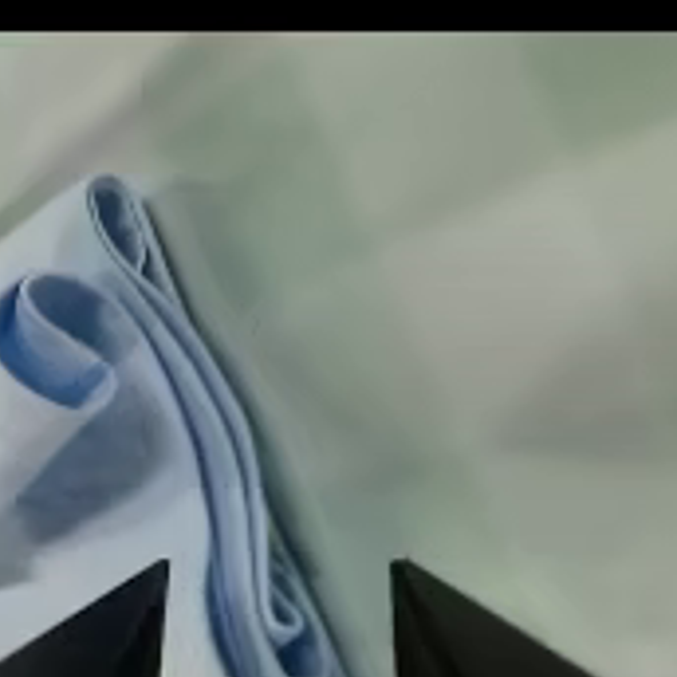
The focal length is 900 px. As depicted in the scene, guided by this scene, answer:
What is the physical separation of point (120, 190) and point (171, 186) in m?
0.01

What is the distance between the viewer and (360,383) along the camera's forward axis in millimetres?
191

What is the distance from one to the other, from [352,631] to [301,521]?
0.03m

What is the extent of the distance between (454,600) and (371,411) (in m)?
0.04

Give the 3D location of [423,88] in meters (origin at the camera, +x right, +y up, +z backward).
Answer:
(0.015, 0.044, -0.166)

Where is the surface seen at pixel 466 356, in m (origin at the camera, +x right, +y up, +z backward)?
(0.024, -0.003, -0.175)

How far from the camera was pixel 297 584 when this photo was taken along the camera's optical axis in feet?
0.71

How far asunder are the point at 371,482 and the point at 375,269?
1.87 inches

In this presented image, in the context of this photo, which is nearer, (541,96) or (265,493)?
(541,96)

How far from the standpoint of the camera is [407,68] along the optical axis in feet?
0.55

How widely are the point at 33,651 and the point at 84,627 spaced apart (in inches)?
0.48

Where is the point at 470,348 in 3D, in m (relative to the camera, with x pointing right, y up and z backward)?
(0.025, -0.002, -0.175)

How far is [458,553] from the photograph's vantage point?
0.620ft

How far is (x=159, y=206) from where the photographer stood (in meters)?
0.21

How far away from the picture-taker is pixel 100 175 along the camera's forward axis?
212 millimetres

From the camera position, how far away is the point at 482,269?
169 millimetres

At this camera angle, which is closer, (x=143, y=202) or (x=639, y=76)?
(x=639, y=76)

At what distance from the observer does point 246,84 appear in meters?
0.19

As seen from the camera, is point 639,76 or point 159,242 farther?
point 159,242

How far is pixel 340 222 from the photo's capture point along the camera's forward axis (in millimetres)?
183
